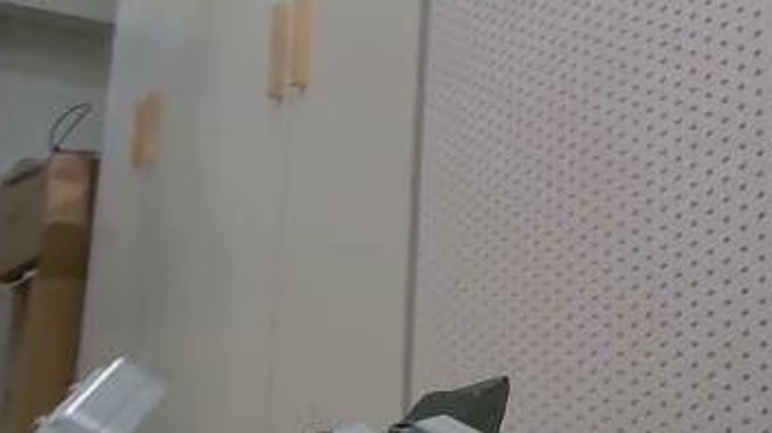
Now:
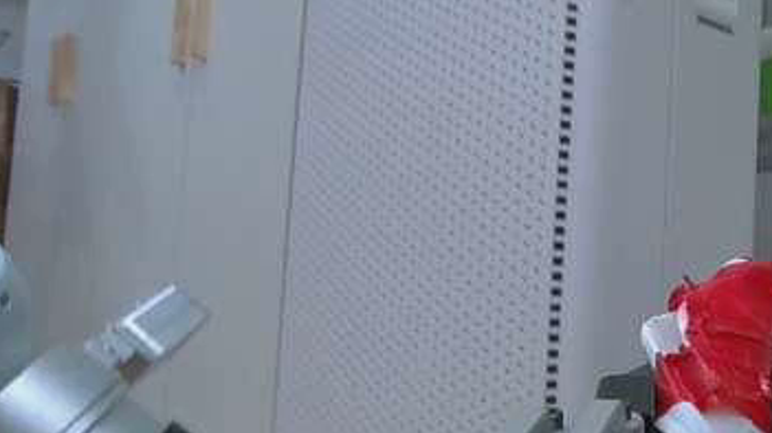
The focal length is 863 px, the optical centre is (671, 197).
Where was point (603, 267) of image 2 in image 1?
out of view
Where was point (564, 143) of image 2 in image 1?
out of view
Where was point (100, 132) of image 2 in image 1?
[187, 186]
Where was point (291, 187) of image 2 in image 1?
[414, 203]
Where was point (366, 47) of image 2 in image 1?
[506, 26]
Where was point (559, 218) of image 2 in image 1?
out of view
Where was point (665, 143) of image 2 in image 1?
out of view
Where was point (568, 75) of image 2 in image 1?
out of view
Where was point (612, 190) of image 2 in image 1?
out of view
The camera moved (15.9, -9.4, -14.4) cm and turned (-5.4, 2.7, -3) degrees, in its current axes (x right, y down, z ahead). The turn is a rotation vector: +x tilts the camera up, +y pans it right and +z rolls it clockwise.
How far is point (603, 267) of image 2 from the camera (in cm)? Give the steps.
Match in image 1: out of view, so can't triangulate
Depth ≈ 78.0 cm
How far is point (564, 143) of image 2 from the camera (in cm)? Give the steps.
Match in image 1: out of view, so can't triangulate
Depth ≈ 78.3 cm
